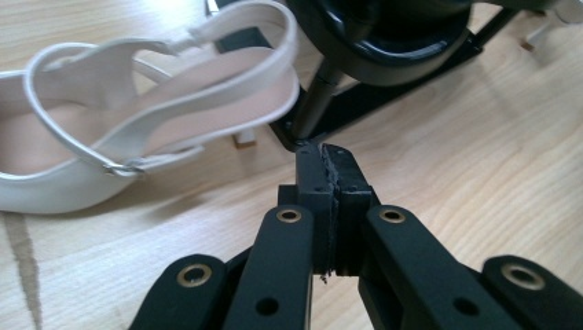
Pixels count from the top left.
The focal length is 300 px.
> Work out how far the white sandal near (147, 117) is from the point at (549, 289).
0.150 m
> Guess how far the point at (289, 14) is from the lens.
0.125 m
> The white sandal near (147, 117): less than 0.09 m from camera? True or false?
false
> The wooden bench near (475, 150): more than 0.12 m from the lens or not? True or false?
true
